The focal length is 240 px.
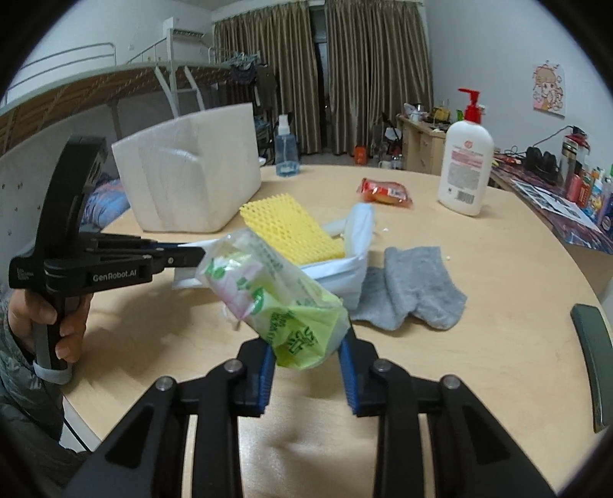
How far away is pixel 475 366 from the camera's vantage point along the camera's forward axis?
0.423ft

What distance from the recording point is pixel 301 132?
3.247 meters

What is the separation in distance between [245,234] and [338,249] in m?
0.131

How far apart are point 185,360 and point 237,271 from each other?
0.394ft

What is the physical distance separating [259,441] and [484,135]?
40.7cm

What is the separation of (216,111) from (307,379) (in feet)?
0.996

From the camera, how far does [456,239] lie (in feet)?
0.837

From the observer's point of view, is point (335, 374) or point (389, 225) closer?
point (335, 374)

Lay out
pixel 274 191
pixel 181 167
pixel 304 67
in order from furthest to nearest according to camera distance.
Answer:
pixel 304 67, pixel 274 191, pixel 181 167

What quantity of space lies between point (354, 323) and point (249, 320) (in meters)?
0.107

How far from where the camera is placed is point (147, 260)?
13.5 cm

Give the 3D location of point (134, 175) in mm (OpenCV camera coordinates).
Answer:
(-246, -122, 253)

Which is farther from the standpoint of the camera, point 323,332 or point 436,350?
point 436,350

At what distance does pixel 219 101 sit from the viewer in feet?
10.129

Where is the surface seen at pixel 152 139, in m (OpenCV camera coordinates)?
(-0.189, -0.150, 0.215)

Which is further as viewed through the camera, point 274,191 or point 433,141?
point 433,141

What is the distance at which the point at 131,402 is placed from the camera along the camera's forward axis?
117mm

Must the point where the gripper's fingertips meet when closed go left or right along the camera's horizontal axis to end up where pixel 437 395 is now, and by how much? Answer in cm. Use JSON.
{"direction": "right", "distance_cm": 4.3}

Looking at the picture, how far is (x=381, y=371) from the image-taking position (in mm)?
73

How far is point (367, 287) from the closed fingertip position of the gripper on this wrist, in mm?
86

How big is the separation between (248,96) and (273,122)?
2.079 ft

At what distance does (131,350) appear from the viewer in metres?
0.155

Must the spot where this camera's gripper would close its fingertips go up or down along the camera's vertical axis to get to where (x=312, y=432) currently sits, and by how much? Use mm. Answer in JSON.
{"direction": "down", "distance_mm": 65}

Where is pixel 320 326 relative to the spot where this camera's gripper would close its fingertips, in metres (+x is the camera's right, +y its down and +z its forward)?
(0.005, -0.010, -0.035)

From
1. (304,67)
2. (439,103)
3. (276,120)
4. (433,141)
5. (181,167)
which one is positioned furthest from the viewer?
(276,120)

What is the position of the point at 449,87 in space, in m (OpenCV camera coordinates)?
(1.623, -1.966, 1.744)

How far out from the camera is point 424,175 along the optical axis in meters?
0.444
